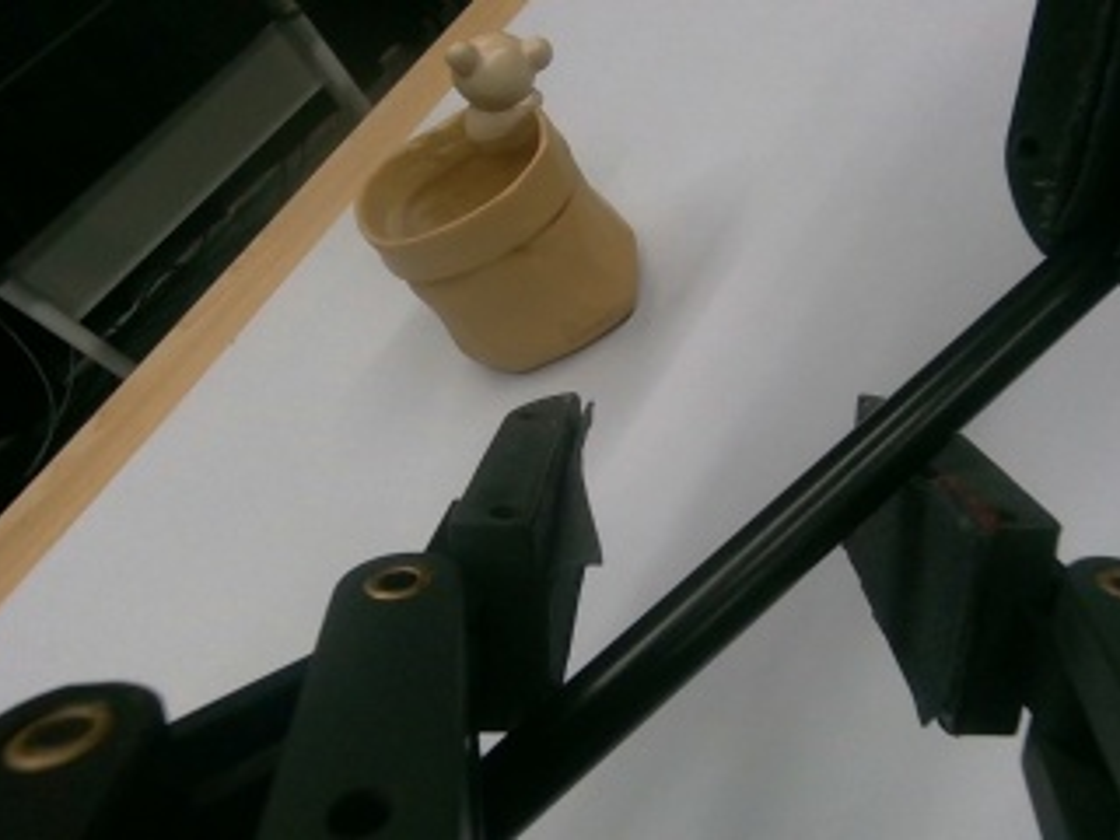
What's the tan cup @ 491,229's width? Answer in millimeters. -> Just about 69 millimeters.
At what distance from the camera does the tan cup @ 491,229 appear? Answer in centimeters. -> It's about 24.7 centimeters away.
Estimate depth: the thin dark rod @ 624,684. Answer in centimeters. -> Roughly 7.3 centimeters from the viewpoint.
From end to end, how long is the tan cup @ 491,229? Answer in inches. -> close to 3.9 inches
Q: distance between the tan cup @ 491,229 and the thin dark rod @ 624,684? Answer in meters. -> Close to 0.201 meters.
